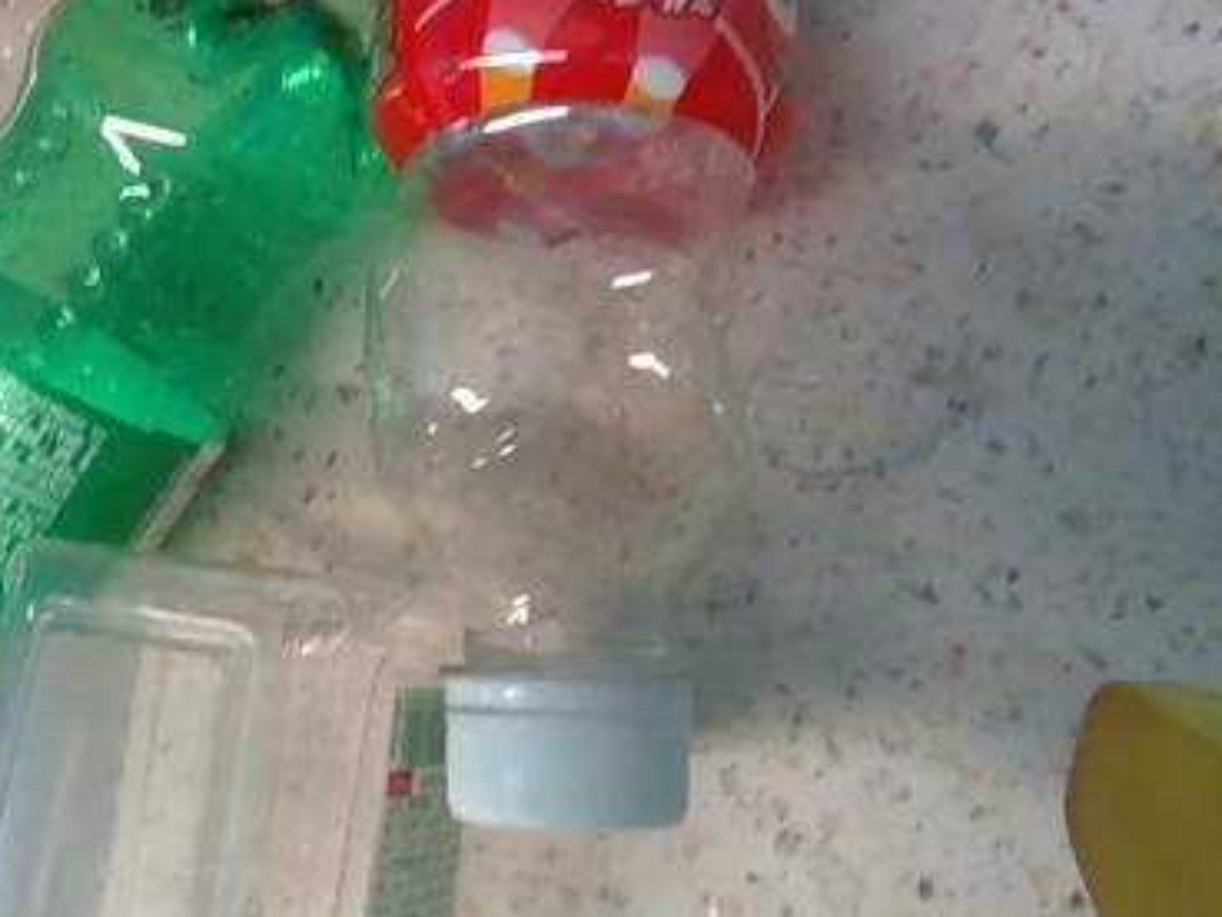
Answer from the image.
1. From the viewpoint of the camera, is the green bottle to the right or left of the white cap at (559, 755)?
left
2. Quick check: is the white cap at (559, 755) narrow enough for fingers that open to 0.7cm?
No
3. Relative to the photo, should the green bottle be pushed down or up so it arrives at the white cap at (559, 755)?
down
